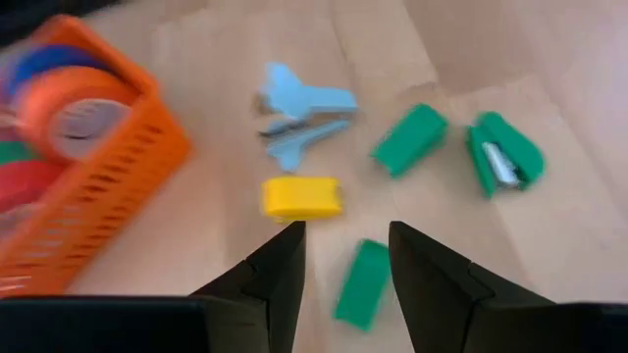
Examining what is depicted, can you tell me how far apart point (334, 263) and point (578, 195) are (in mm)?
116

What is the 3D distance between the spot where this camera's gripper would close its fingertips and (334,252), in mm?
54

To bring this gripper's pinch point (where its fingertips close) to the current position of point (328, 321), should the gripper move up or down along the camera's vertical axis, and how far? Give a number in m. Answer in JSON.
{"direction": "down", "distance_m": 0.048}

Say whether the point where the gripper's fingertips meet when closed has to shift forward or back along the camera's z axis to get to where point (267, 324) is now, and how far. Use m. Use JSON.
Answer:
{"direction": "back", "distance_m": 0.052}

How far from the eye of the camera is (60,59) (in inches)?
7.13

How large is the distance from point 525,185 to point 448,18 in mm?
117

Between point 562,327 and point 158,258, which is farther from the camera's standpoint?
point 158,258

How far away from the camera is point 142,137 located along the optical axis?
0.546 feet

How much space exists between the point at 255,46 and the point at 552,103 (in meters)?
0.19

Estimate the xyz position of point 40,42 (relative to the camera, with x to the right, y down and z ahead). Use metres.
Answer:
(-0.168, -0.083, 0.191)

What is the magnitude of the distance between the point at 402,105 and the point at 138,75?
0.468 ft

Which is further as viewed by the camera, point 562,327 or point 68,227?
point 68,227

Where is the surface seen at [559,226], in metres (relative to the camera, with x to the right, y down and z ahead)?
(0.108, 0.021, 0.140)

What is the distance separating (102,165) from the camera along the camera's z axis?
0.508ft

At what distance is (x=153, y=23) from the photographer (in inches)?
10.73

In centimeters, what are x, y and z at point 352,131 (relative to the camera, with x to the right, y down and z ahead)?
(2.1, -2.8, 18.3)

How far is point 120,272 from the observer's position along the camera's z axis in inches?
7.38

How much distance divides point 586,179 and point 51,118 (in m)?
0.27

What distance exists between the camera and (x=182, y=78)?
0.24 meters

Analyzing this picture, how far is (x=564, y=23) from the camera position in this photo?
176 mm

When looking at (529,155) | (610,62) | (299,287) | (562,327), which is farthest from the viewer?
(610,62)

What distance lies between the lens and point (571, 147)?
151 millimetres

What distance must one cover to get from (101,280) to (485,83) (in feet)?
0.82

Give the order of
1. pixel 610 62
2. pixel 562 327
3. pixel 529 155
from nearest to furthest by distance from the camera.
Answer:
pixel 562 327 → pixel 529 155 → pixel 610 62

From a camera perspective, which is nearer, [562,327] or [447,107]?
[562,327]

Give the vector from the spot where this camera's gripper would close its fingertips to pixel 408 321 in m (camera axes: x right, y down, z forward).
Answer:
(0.015, 0.020, -0.021)

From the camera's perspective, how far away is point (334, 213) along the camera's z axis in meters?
0.16
